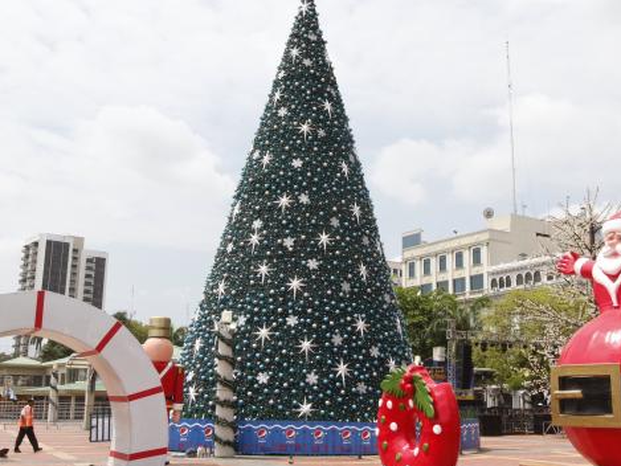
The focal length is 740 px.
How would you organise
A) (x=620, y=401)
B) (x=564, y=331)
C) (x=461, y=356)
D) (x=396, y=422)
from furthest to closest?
1. (x=461, y=356)
2. (x=564, y=331)
3. (x=396, y=422)
4. (x=620, y=401)

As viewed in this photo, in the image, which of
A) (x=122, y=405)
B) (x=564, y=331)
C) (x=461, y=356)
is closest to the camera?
(x=122, y=405)

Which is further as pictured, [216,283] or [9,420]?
[9,420]

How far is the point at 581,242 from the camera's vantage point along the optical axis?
1953 centimetres

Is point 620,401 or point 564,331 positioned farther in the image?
point 564,331

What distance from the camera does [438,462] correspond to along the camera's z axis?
1045 cm

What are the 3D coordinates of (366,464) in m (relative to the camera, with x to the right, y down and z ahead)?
(1.27, 5.27, 16.94)

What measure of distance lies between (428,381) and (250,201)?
10089mm

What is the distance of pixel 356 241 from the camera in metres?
19.6

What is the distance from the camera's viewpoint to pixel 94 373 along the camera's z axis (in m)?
36.3

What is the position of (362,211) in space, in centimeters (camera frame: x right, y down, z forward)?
(141, -60, 2018)

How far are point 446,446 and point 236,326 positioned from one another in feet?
30.1

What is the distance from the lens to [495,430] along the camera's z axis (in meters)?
32.3

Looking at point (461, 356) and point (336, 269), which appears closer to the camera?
point (336, 269)

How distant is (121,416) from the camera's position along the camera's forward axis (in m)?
15.6

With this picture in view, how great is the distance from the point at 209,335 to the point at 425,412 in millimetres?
9701

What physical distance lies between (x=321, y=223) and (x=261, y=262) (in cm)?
186

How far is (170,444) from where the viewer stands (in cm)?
1940

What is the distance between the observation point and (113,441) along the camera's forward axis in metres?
16.0

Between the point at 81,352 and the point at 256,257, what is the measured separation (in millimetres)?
5217

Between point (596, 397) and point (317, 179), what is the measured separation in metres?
12.8

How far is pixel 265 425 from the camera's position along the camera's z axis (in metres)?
18.1

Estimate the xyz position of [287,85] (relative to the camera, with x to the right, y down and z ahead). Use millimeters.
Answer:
(-624, -4133, 20773)
